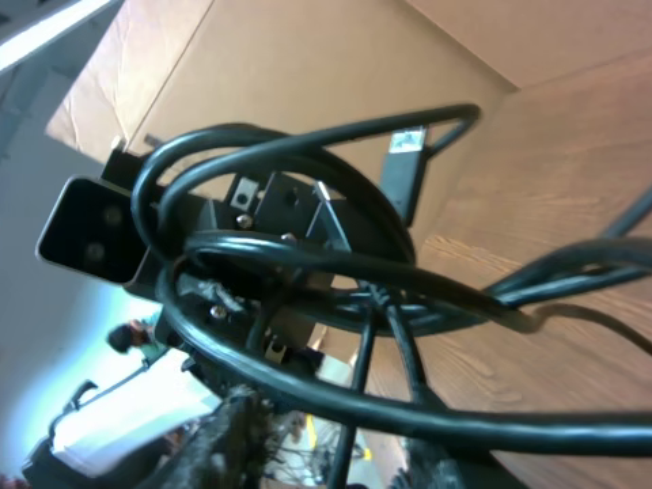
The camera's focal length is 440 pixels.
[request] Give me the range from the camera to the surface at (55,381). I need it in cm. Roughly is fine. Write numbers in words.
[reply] three hundred sixty-two centimetres
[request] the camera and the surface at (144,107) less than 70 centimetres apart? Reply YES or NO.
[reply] NO
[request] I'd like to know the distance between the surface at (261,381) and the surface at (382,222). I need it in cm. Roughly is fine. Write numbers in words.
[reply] five centimetres
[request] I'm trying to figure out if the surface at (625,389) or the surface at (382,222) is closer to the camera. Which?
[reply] the surface at (382,222)
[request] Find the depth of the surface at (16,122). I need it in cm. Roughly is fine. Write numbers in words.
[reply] three hundred forty-five centimetres
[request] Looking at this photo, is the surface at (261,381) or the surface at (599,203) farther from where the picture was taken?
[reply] the surface at (599,203)
